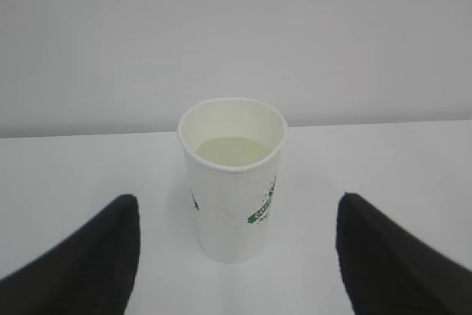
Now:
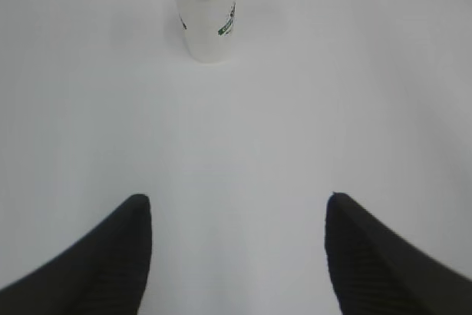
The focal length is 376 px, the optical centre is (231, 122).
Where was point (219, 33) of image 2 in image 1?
[250, 221]
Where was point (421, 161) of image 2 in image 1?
out of view
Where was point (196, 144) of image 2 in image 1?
out of view
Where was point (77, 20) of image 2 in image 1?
[54, 183]
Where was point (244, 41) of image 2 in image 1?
[284, 230]
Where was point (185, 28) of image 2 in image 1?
[197, 208]
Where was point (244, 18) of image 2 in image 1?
[283, 193]
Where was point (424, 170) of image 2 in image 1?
out of view
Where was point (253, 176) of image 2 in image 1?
out of view
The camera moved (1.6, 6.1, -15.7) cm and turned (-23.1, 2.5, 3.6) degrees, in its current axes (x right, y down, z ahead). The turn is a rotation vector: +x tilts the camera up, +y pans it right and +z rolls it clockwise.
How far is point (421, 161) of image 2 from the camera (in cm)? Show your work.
Match in image 1: out of view, so can't triangulate
Estimated depth ≈ 39.7 cm
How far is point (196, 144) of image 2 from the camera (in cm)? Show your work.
Match in image 1: out of view, so can't triangulate
Estimated depth ≈ 41.8 cm
